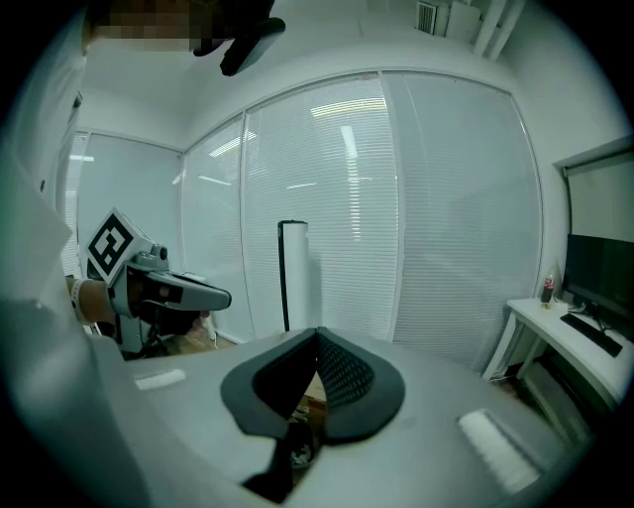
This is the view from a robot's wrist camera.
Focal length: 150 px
The tall white column at (294,274) lies at a distance from the surface at (227,213) of about 946 mm.
Weighing the surface at (207,165) against the surface at (357,150) for camera distance, the nearer is the surface at (357,150).
The depth gap between the tall white column at (294,274) and the farther surface at (227,213) is 469 mm.
